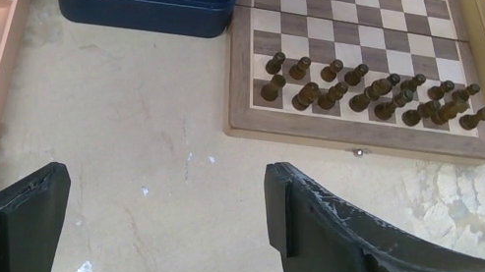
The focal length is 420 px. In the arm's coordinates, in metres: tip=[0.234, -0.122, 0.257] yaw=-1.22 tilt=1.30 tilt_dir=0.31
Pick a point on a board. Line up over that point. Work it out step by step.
Board: pixel (380, 20)
Spot straight below the gripper: (143, 255)
Offset right in the picture ≈ 0.258 m
Offset up in the picture ≈ 0.258 m
Picture right, in the arm's axes = (cos(yaw), sin(yaw)) = (cos(-1.22), sin(-1.22)) = (0.344, -0.939)
Picture up, in the arm's axes = (-sin(yaw), cos(yaw)) = (0.939, 0.344)
Move = offset right × picture right + offset up × picture up = 0.258 × (0.344, -0.939) + 0.258 × (0.939, 0.344) = (0.331, -0.154) m
New position = tip + move = (0.234, -0.122) + (0.331, -0.154) = (0.565, -0.276) m
Length of the move = √(0.331² + (-0.154)²) = 0.365 m
Lined up before the move (within 0.02 m)? 0.365 ≥ 0.02, so no
